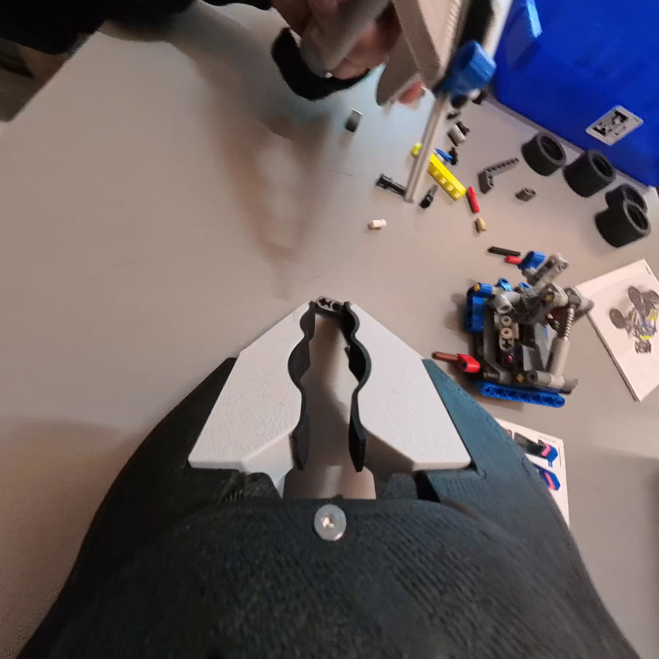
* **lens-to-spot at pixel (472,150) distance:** 26 centimeters.
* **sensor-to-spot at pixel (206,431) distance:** 7 centimeters.
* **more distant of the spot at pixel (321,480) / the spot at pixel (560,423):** The spot at pixel (560,423).
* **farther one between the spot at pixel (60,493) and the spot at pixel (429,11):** The spot at pixel (60,493).
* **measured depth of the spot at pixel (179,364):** 13 centimeters.
